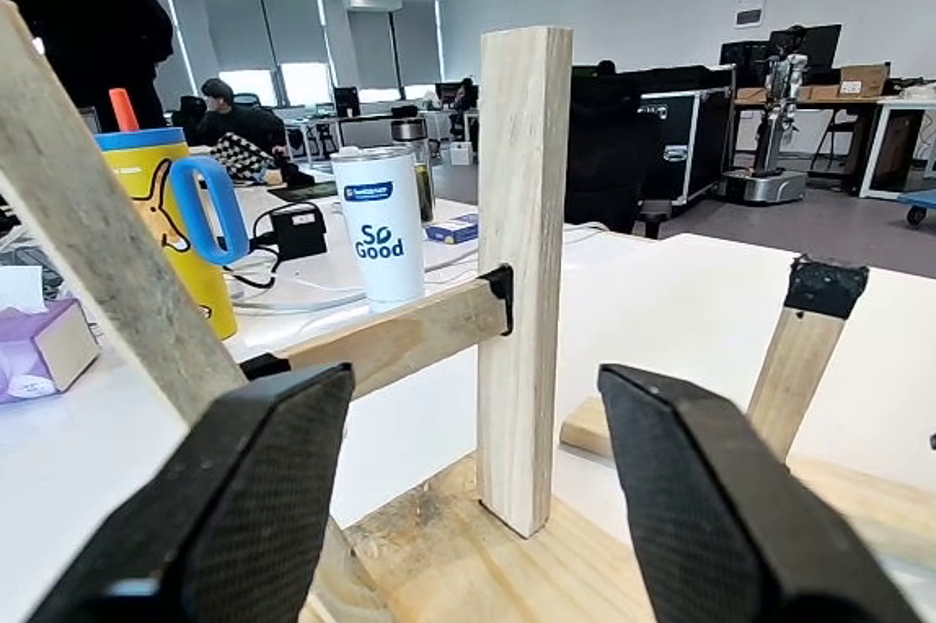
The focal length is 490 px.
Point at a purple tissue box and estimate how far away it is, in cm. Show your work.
Location: (15, 356)
Opposite edges: (5, 312), (22, 399)
Size in the image = √((22 − 5)² + (399 − 312)²) = 89 px
Physical size ≈ 7.9 cm
Depth = focal length × physical size / size in the image = 490 × 7.9 / 89 = 43.5 cm
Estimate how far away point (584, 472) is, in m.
0.30
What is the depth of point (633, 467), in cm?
8.3
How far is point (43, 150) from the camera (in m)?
0.10
